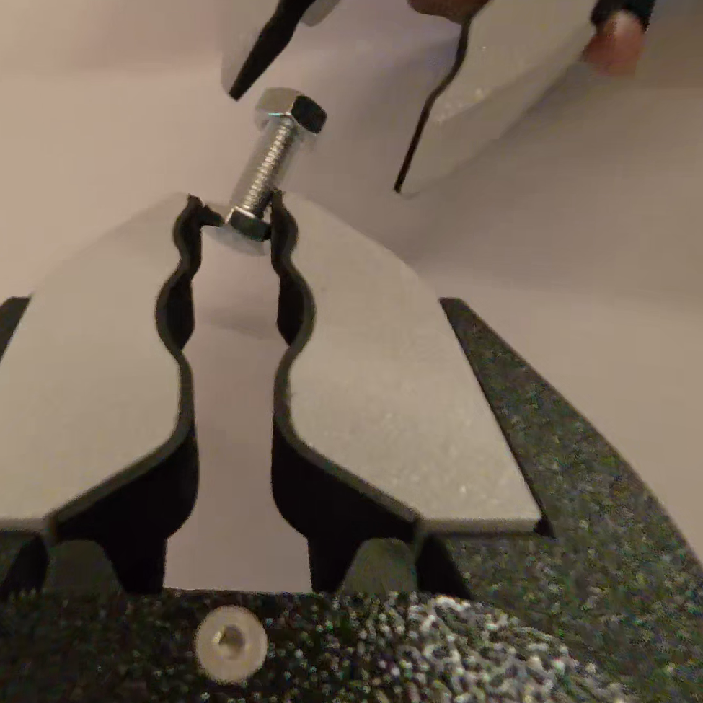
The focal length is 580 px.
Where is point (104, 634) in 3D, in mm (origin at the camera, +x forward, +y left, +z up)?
(52, 22, -24)

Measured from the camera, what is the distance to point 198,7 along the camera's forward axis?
31.2 cm

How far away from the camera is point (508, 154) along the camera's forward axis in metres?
0.225

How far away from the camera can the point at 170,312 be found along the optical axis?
0.092m

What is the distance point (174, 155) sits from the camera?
10.28 inches

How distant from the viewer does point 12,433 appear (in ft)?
0.226

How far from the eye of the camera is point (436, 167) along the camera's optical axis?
0.476ft

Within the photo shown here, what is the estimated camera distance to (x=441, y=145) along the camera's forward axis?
140mm

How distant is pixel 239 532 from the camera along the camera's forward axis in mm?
185

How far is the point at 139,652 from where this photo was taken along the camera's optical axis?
0.170ft
